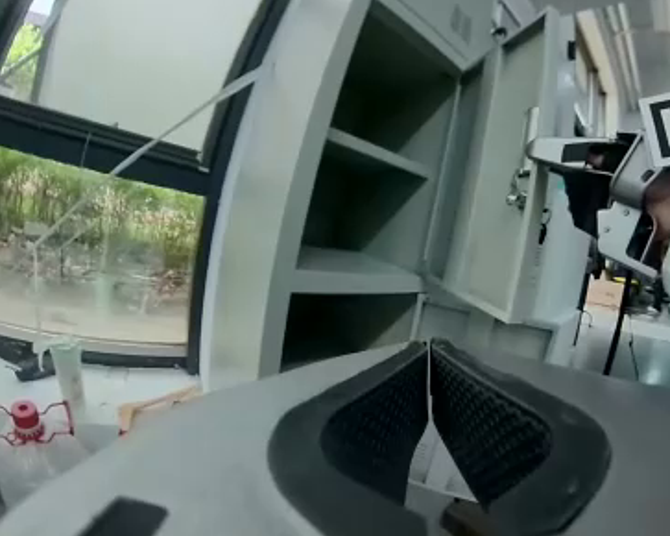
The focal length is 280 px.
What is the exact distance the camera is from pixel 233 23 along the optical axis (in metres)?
0.801

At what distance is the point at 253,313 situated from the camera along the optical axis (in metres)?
0.408

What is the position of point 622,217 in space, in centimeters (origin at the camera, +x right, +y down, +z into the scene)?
(23.0, -3.0, 14.7)

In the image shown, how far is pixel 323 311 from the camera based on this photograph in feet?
2.754

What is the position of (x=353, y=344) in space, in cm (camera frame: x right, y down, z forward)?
(4.1, 19.0, 70.7)

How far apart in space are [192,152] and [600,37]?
5751 millimetres

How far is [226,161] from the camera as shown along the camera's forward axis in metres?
0.884

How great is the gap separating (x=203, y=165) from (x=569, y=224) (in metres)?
1.299

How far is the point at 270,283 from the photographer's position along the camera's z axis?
0.362m

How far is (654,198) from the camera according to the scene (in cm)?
12.0

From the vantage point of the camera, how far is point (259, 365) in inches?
15.04

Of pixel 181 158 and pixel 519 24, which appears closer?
pixel 519 24

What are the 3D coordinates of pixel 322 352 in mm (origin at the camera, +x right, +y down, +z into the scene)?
(-33, 194, 670)

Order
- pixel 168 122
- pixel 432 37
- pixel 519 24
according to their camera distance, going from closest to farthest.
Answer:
1. pixel 432 37
2. pixel 519 24
3. pixel 168 122

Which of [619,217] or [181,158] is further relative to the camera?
[181,158]

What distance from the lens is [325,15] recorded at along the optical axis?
356 millimetres

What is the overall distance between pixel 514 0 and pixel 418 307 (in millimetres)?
849

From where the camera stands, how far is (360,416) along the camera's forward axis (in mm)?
79

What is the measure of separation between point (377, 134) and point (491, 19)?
419mm

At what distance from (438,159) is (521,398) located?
0.511m

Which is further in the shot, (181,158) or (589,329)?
(589,329)

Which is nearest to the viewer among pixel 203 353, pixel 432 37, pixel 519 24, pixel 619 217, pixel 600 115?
pixel 619 217

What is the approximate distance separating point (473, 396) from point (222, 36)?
1209mm
